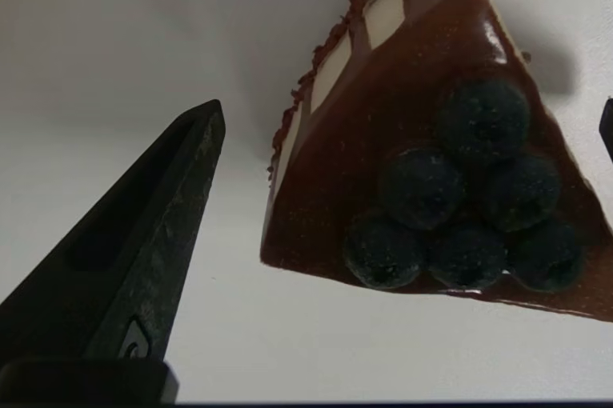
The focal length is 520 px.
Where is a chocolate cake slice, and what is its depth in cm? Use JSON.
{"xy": [435, 201], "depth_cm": 9.1}
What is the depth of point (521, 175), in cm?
9.1
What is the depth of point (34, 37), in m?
0.13
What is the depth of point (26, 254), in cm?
15.6
